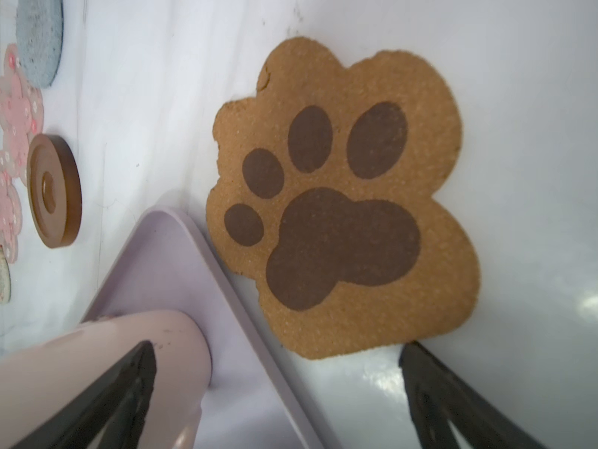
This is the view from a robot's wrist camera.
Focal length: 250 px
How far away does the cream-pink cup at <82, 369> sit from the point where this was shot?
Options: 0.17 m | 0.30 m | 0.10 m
0.10 m

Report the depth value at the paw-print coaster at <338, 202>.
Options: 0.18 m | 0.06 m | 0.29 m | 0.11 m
0.11 m

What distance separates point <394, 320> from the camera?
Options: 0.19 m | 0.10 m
0.10 m

